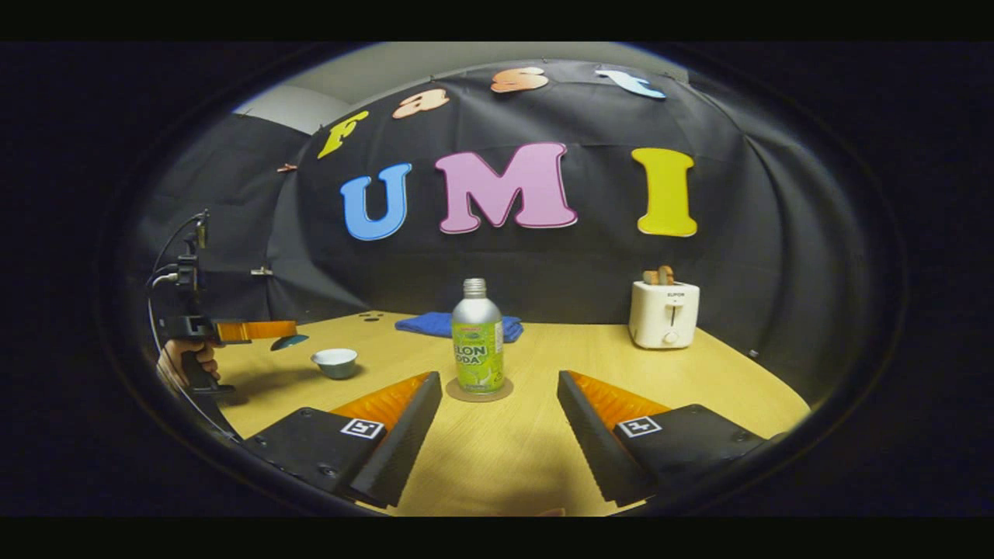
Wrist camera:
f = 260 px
width of the bottle at <477, 321>? Measure in millimetres. Return JSON. -> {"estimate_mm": 63}
Find the depth of the cup at <339, 366>. Measure in millimetres. Return JSON. -> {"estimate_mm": 344}
